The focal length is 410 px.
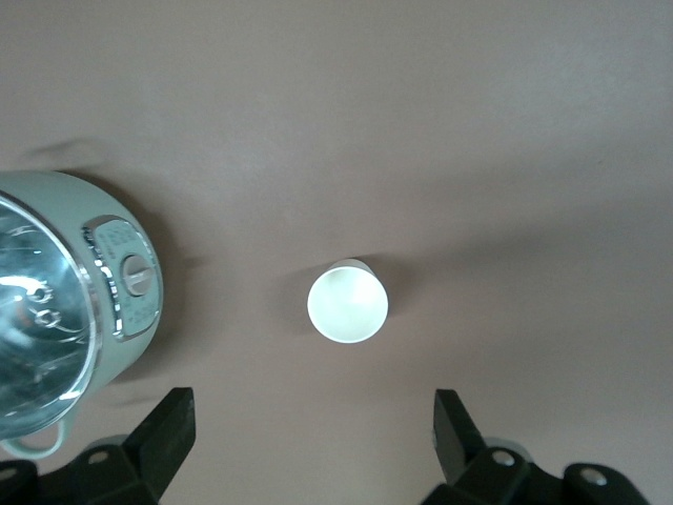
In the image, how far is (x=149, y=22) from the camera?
1.391ft

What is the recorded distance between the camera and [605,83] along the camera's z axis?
416 mm

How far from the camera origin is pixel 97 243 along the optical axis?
1.195 ft

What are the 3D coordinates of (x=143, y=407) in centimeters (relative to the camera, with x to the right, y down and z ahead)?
(-25.3, 19.4, 52.1)

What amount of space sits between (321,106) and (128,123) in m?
0.214

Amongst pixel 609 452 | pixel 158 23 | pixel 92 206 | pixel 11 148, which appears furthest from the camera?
pixel 609 452

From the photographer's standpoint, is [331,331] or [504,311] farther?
[504,311]

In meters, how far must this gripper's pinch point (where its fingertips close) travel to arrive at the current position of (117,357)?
0.309

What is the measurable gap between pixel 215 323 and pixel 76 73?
0.315 m

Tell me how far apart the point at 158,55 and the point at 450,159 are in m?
0.331

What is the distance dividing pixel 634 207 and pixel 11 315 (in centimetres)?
67.1

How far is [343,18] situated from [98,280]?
1.136 ft

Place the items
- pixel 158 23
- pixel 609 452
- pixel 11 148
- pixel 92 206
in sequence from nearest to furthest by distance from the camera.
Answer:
pixel 92 206, pixel 158 23, pixel 11 148, pixel 609 452

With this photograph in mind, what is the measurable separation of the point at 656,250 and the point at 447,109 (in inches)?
11.07

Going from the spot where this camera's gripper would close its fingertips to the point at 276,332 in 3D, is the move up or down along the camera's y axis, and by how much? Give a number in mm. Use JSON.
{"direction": "down", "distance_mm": 29}

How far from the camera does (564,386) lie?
48.6cm

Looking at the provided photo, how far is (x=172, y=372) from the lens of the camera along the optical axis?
1.667 ft

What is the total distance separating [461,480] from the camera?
0.308 ft

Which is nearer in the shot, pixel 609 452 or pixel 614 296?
pixel 614 296

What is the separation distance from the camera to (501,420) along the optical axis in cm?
49.9

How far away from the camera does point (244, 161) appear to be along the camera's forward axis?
1.476 feet

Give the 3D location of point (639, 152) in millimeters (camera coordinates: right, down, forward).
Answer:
(318, -111, 428)

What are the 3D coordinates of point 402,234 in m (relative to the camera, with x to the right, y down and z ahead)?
(0.070, -0.026, 0.458)

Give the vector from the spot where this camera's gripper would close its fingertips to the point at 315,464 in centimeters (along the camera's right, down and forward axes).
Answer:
(-2.1, 20.7, 36.1)

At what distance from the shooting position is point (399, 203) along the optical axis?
1.481 ft

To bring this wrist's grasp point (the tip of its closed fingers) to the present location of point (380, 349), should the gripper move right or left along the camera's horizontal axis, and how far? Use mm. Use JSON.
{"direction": "right", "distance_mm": 59}
